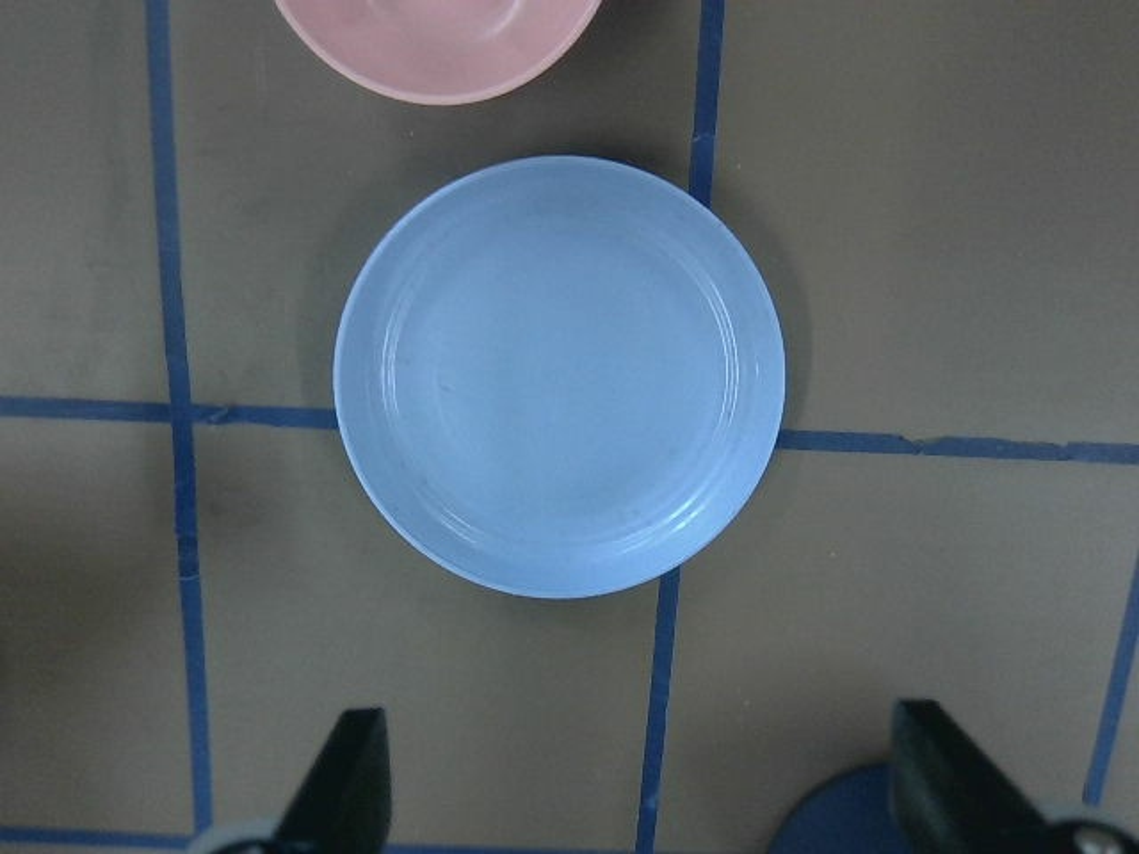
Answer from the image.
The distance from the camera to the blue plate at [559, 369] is 0.388 m.
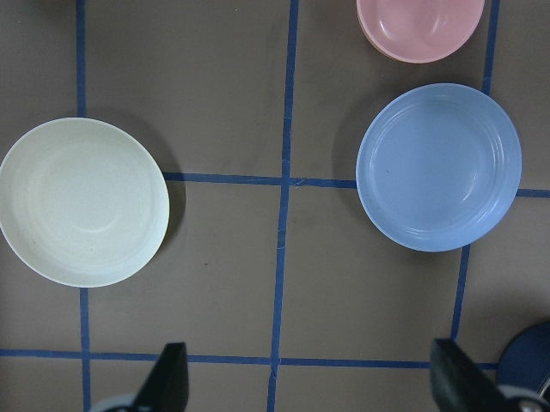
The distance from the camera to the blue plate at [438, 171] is 0.494 m.
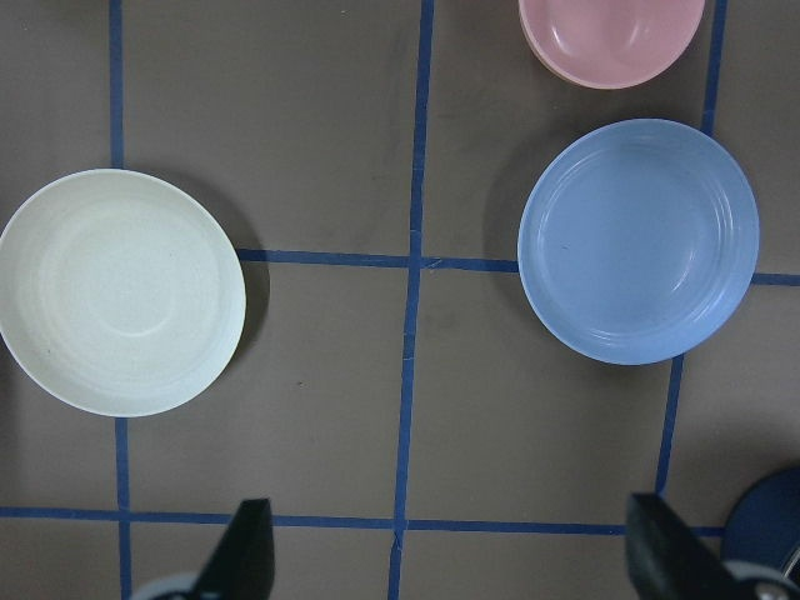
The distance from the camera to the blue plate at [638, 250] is 0.494 m.
